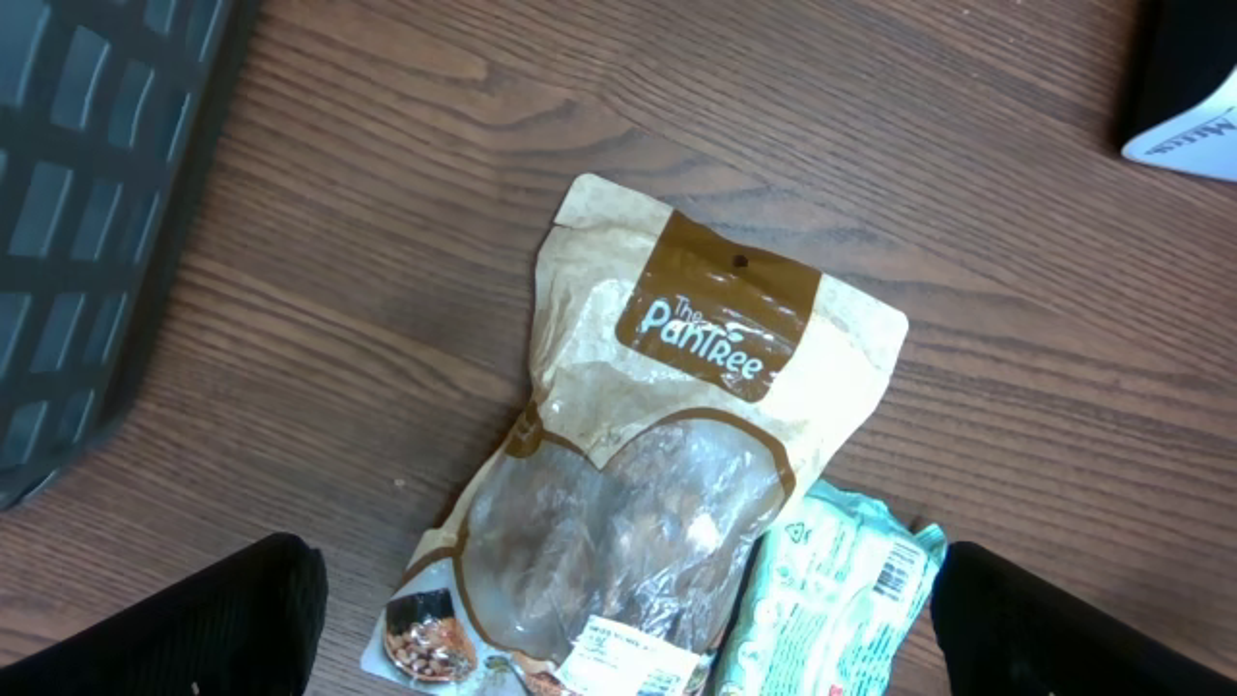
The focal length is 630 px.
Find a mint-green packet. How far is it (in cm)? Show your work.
Position in the image: (843, 573)
Opposite edges: (750, 580), (902, 635)
Size in the image = sqrt((902 - 750)^2 + (635 - 580)^2) = 162 px
Real size ≈ 7.1 cm
Distance from the camera = focal length * real size / size in the image = 630 * 7.1 / 162 = 27.6 cm
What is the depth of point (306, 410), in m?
0.269
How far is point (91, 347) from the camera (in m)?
0.214
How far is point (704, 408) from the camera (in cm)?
25.2
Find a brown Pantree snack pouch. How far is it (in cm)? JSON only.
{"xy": [716, 356], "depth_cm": 25.2}
